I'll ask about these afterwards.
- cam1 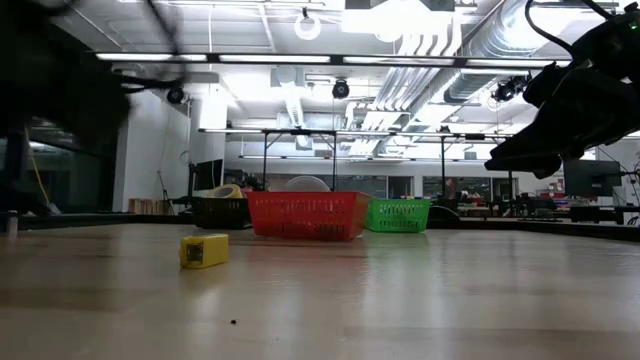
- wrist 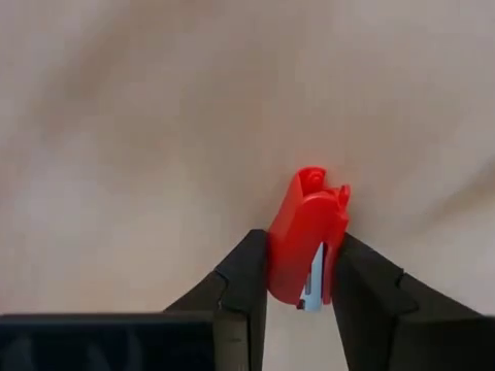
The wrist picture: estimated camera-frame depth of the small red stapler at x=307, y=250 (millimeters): 91
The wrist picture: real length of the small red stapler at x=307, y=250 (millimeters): 41
